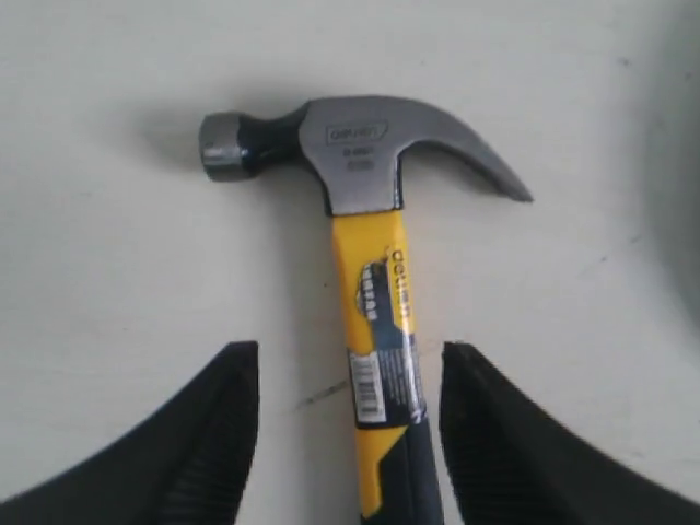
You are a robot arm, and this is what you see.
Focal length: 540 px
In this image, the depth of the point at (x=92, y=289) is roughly 20.6 cm.
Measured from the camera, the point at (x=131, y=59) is 20.1 cm away.
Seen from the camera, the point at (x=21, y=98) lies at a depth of 20.4 cm.
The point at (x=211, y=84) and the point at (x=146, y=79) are 2.5 cm apart.
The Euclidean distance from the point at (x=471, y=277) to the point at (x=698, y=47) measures 11.0 cm.
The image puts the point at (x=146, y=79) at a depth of 20.1 cm.
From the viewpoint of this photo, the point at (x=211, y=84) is 19.9 cm away.
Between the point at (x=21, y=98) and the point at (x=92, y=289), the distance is 7.6 cm.
